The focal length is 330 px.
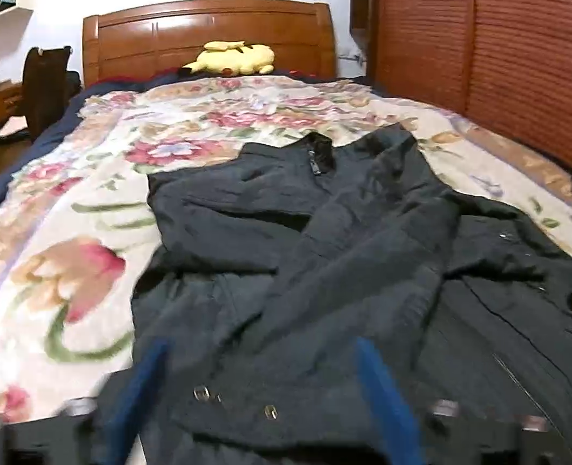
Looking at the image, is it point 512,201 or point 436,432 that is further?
point 512,201

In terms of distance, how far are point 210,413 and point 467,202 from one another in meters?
0.385

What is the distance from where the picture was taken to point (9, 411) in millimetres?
155

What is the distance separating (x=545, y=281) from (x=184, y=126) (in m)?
0.828

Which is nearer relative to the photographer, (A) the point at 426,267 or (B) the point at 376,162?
(A) the point at 426,267

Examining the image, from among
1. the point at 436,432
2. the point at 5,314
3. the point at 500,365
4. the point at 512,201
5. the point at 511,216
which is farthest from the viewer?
the point at 512,201

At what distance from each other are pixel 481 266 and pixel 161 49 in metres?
1.769

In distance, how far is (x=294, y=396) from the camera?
0.186m

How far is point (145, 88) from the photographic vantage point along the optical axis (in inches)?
52.35

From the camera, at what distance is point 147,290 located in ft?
0.930

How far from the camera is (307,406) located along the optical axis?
0.175m

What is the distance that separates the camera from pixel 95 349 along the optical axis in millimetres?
228

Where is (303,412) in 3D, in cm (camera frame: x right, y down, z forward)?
(1.1, 10.2, 17.0)

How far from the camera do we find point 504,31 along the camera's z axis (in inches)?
30.74

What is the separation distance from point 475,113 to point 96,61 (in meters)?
1.788

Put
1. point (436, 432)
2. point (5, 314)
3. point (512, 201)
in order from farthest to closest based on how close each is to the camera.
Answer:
1. point (512, 201)
2. point (5, 314)
3. point (436, 432)

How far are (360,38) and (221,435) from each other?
7.004 feet

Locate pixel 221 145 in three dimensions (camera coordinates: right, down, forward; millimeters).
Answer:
(-133, -184, 676)

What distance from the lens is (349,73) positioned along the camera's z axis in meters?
1.953

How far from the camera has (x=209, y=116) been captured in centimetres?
90.2

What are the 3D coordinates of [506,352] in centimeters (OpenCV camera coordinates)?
(17.2, 8.7, 20.4)

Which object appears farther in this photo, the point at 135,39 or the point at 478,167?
the point at 135,39

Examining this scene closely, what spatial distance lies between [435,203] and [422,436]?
0.334 metres
